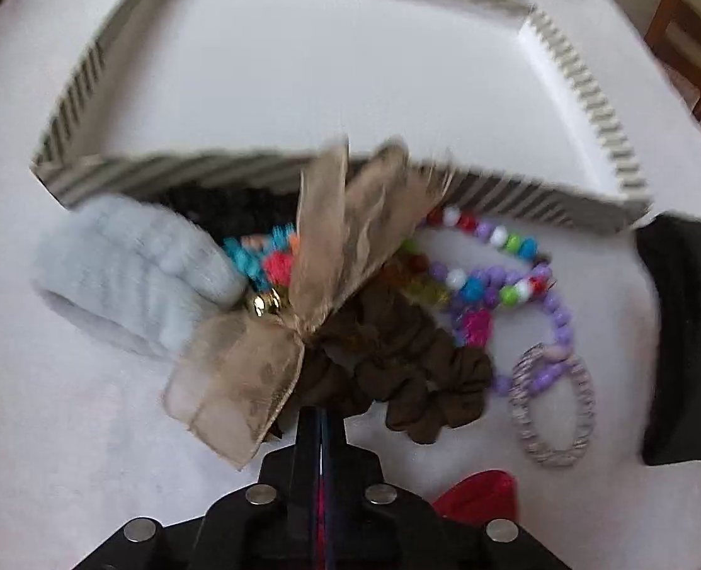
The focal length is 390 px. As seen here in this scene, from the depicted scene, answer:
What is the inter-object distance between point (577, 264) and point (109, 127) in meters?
0.285

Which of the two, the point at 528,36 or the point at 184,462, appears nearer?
the point at 184,462

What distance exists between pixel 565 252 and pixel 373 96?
5.79 inches

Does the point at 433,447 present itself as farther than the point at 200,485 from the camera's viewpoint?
Yes

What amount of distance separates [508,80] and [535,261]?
0.535 ft

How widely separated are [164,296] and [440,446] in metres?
0.128

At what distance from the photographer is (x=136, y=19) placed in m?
0.207

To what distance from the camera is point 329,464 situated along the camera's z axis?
89 mm

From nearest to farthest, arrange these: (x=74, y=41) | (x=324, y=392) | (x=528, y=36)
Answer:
(x=324, y=392) < (x=74, y=41) < (x=528, y=36)

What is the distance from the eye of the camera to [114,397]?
5.37 inches

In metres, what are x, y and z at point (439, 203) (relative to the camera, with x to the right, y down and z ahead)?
(0.045, -0.042, 0.190)

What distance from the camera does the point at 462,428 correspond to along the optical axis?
0.160m

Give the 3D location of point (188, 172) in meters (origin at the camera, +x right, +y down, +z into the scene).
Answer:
(-0.068, -0.049, 0.150)

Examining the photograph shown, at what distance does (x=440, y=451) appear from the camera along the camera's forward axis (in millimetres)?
154

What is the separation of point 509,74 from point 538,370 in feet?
0.758

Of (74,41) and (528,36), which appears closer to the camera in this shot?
(74,41)

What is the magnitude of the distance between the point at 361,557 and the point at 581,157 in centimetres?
25.9

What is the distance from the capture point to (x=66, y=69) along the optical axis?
194 millimetres

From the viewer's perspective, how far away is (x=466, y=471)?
6.04 inches

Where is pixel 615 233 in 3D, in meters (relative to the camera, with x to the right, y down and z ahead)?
(0.183, -0.039, 0.220)

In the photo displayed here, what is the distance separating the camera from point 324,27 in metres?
0.237

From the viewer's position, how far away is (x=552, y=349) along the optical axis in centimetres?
17.6

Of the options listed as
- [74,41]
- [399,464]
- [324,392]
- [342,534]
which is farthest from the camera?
[74,41]
